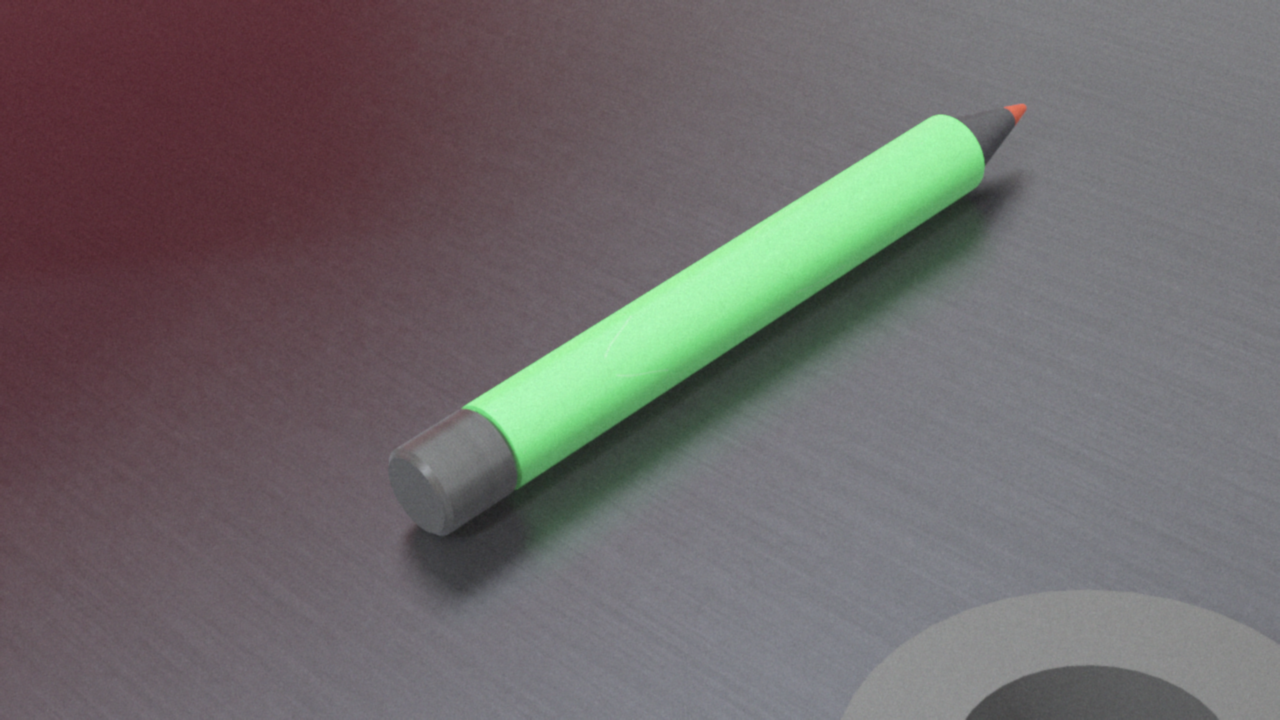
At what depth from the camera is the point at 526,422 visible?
0.326 metres

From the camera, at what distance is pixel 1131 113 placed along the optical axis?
40.7cm

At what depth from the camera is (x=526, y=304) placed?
377mm

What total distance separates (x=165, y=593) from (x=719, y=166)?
0.142m

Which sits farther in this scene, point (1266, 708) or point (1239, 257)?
point (1239, 257)

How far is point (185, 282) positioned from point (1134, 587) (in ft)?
0.618

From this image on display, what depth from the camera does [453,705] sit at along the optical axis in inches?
11.58

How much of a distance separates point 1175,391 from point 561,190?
13.0 cm

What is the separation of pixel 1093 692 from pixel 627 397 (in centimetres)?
10.1

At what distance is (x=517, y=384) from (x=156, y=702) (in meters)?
0.072

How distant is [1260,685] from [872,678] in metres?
0.045

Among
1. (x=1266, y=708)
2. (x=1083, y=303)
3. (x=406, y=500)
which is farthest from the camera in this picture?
(x=1083, y=303)

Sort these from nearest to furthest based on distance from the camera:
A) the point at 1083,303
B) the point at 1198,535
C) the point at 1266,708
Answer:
the point at 1266,708 → the point at 1198,535 → the point at 1083,303

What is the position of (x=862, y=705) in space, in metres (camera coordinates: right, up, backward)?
(0.027, -0.041, -0.257)

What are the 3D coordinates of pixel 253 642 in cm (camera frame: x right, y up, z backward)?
(-5.6, -4.1, -31.0)

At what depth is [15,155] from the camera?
45.1 cm

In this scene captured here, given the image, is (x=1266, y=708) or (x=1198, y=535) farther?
(x=1198, y=535)

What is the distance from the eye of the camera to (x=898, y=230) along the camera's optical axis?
1.221ft

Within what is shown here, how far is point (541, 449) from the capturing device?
327 millimetres

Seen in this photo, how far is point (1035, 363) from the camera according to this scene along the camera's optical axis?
344 mm

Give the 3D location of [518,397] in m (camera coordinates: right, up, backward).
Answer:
(-0.018, -0.006, -0.328)

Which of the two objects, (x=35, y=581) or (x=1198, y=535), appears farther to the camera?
(x=35, y=581)

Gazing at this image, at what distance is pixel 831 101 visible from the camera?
0.426 m
